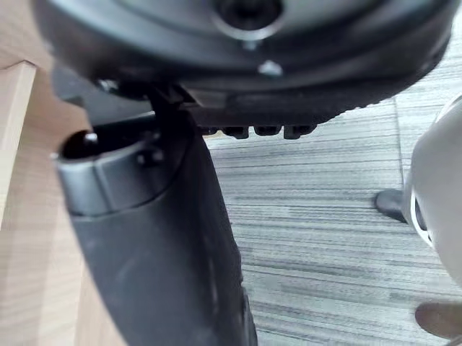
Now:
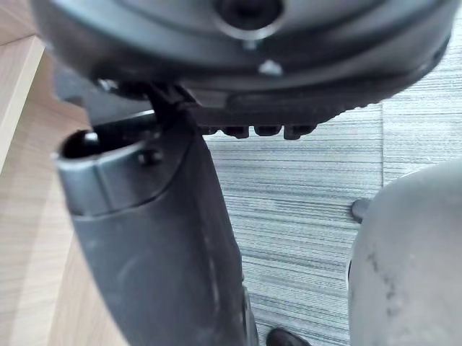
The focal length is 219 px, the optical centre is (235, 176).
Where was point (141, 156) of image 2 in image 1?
on the gripper
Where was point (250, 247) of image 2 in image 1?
[267, 257]
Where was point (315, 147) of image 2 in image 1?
[327, 148]
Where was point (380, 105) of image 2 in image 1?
[393, 99]
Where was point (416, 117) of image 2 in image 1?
[432, 108]
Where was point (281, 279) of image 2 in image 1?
[304, 289]
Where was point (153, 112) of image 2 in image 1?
on the gripper
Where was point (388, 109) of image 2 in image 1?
[402, 102]
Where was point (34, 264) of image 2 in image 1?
[49, 291]
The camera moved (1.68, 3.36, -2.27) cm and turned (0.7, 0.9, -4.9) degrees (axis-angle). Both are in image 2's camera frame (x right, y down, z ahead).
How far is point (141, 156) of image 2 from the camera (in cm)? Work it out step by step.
Match in image 1: it moves with the camera, so can't triangulate
Estimated depth ≈ 4.4 cm
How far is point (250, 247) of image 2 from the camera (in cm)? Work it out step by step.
Match in image 1: (267, 257)
Lens distortion: small
With the camera's turn undone = (267, 257) rotated by (-0.7, -0.9, 4.9) degrees = (256, 262)
Shift in y = 262 - 247 = 15 px
Pixels from centre = 262 - 176 = 86 px
Depth = (focal length · move down - pixels from centre · move ahead) / shift = (219 · 3.36 - 86 · (-2.27)) / 15 = (735.84 - (-195.22)) / 15 = 931.06 / 15 = 62.1 cm
